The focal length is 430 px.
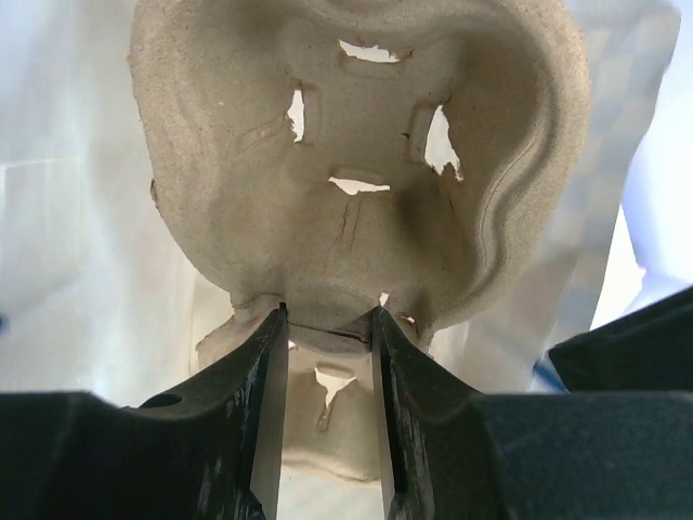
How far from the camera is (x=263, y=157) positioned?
13.1cm

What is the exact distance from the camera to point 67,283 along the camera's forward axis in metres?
0.332

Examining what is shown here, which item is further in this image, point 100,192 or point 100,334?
point 100,334

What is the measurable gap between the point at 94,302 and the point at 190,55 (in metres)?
0.313

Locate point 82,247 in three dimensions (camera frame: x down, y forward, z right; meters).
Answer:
(-0.011, 0.330, -0.209)

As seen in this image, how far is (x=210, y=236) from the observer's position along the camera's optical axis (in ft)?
0.397

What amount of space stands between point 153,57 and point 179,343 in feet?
1.110

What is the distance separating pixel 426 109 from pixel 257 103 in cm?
5.0

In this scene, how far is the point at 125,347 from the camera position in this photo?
1.202 ft

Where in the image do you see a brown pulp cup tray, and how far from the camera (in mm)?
(356, 141), 139 mm

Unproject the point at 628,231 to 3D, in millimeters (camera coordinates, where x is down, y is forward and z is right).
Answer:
(-53, 727, 482)

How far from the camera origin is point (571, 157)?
0.092m

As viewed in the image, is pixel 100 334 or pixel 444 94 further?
pixel 100 334

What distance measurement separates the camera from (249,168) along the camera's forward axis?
0.127m

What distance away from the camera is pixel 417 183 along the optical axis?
14.1cm

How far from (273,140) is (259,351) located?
66mm

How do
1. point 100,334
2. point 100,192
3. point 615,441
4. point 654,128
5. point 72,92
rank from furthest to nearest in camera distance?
point 654,128, point 100,334, point 100,192, point 72,92, point 615,441

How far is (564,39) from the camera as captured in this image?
8.0 centimetres
